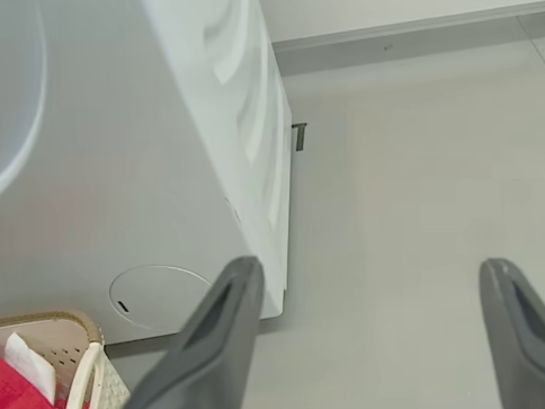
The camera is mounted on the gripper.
Prompt: Tell me how far into the scene the surface at (168, 246) sits, measured from the camera. (Unit: millimetres)
Response: 510

Prompt: Which is closer to where the photo was taken from, the washing machine at (114, 99) or the surface at (371, 357)?
Response: washing machine at (114, 99)

Prompt: What's the camera's distance to the surface at (187, 299) (millimetres)?
Response: 555

Prompt: From this vantage point, how far off is the surface at (107, 276) (millimetres)?
Response: 535

Prompt: Report the depth value at the surface at (312, 109). (Unit: millimetres)
Response: 927

